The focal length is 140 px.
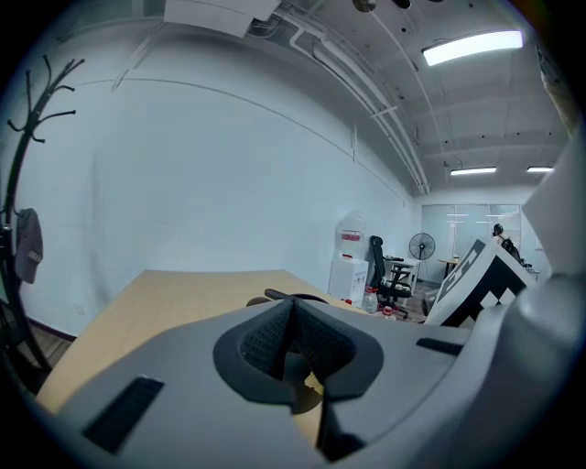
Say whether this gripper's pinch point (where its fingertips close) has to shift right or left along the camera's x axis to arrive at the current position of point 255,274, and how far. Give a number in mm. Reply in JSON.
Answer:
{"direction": "left", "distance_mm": 276}

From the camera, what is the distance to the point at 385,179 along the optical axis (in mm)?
2272

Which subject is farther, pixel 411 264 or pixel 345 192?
pixel 411 264

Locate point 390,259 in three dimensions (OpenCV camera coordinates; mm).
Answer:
(1738, 507, 2159)

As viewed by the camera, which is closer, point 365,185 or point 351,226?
point 351,226

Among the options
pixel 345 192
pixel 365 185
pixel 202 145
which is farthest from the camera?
pixel 365 185

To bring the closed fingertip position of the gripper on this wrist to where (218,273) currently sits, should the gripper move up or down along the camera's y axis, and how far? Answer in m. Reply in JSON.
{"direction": "down", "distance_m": 0.236}

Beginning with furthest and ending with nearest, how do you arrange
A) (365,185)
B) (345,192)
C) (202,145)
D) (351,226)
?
1. (365,185)
2. (345,192)
3. (351,226)
4. (202,145)

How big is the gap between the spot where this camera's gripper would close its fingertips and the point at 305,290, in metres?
0.72

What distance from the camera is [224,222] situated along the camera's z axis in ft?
3.01

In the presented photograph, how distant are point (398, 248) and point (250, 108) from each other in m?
3.62

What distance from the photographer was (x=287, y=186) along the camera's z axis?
46.49 inches

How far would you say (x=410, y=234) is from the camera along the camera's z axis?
328.4 cm

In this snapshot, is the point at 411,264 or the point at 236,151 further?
the point at 411,264

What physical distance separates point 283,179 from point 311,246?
680 mm

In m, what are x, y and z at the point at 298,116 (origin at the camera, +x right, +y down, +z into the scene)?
(0.062, -1.206, 1.216)

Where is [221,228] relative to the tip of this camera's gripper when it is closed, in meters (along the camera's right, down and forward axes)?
(-0.508, -0.073, 0.793)

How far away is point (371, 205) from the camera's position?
1957 millimetres

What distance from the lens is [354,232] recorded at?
1373 mm

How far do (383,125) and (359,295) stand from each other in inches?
95.57

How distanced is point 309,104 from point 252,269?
186.8 cm

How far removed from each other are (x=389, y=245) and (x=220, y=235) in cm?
285.0

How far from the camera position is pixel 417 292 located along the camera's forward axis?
250.5 centimetres

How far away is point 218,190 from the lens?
0.88 m

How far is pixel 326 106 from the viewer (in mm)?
1436

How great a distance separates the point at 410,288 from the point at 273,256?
6.685ft

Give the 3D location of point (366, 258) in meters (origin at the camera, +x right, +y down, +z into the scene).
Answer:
(1.118, 0.417, 1.946)
